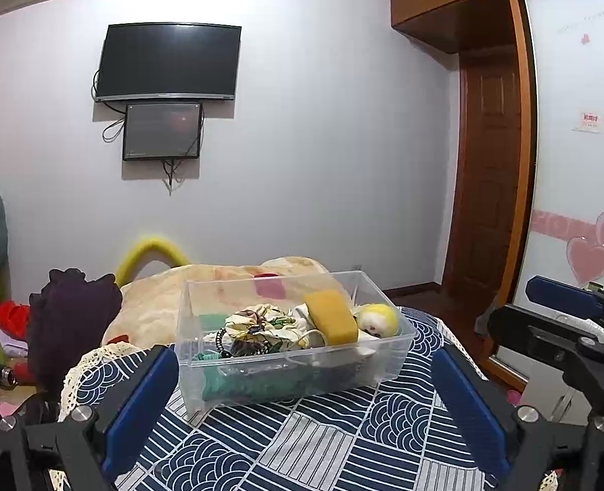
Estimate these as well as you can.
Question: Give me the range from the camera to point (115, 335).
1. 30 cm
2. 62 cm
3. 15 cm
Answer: 2

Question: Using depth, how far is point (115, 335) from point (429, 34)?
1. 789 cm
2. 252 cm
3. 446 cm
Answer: 2

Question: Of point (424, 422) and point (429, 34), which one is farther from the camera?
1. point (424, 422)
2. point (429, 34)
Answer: 2

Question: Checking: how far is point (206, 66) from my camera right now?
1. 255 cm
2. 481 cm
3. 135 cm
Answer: 3

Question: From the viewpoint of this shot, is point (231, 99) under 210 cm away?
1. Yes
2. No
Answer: 1

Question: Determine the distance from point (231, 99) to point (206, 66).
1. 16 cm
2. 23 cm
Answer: 2

